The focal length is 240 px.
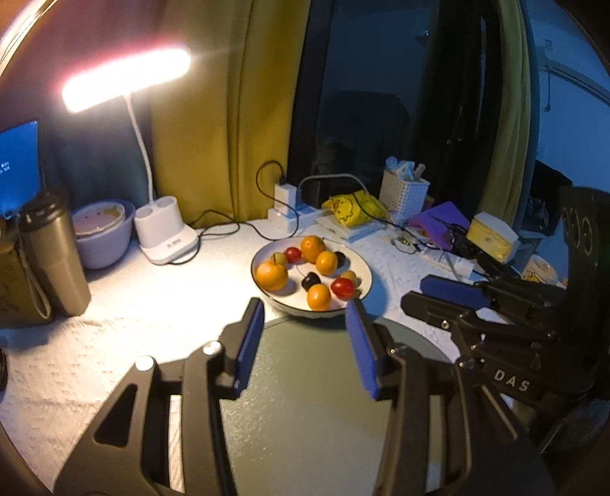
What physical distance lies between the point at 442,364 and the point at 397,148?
2.793 feet

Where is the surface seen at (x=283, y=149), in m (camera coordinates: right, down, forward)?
(-0.040, -0.188, 0.429)

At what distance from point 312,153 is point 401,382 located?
22.11 inches

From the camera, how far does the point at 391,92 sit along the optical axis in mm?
600

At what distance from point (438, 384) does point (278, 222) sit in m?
0.45

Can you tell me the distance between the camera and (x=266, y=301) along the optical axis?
31.2 cm

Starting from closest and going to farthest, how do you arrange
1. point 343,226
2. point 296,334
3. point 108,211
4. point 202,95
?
point 296,334 < point 202,95 < point 108,211 < point 343,226

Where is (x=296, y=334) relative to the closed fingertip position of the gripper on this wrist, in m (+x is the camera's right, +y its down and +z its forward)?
(-0.009, 0.072, 0.137)

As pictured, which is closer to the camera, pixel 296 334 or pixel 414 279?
pixel 296 334

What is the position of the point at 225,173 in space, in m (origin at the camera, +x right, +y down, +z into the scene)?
(-0.146, -0.136, 0.408)

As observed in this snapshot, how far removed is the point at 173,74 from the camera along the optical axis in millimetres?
189

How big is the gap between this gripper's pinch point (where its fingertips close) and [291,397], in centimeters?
13.5

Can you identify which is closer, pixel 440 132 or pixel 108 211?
pixel 108 211

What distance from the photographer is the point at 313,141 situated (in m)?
0.53

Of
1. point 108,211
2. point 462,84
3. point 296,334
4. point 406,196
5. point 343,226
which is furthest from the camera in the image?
point 462,84

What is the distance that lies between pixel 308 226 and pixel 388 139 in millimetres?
473

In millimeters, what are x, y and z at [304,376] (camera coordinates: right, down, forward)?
(0, 137, 221)

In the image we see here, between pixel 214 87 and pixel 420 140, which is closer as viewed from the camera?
pixel 214 87

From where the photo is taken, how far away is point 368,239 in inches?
19.15

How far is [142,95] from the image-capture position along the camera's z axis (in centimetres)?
25.2

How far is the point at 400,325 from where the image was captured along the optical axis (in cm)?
29.2

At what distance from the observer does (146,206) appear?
1.141 ft

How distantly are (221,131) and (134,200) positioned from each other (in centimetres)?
20.1

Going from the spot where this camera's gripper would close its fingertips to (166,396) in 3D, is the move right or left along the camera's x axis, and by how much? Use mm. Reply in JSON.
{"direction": "left", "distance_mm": 50}

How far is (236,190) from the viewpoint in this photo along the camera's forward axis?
460 mm

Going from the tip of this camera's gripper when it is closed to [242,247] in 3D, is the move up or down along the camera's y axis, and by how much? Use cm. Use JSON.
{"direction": "up", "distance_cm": 3.3}

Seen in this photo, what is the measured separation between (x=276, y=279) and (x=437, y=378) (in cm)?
25.4
